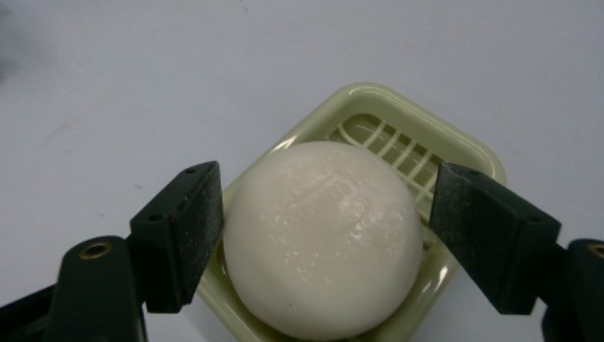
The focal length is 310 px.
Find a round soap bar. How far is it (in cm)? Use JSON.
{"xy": [321, 240], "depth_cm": 9.6}
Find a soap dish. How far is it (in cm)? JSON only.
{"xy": [365, 117], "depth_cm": 15.8}
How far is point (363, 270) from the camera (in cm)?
9.2
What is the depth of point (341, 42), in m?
0.21
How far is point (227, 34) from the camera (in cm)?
22.3
